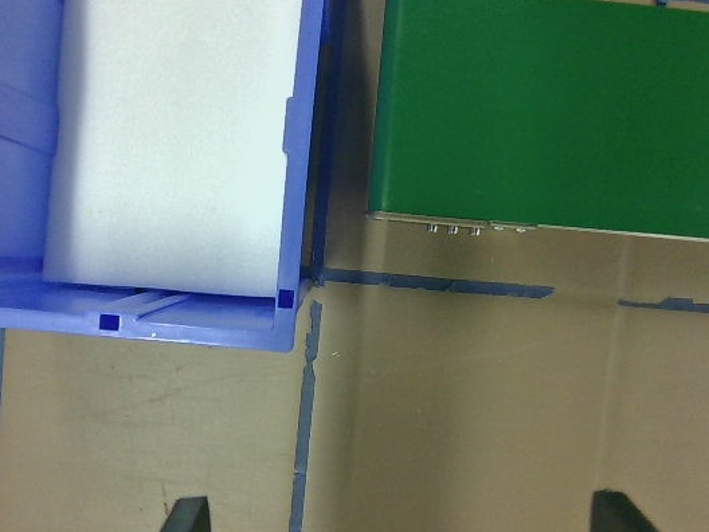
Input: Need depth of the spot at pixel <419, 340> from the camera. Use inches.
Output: 18.9
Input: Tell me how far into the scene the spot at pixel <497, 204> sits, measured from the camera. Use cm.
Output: 40.6
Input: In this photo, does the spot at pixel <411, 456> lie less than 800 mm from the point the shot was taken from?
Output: yep
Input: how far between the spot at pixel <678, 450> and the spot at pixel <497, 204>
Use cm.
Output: 25.8
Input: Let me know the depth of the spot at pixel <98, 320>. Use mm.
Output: 336
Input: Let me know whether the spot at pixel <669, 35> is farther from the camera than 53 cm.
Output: nope
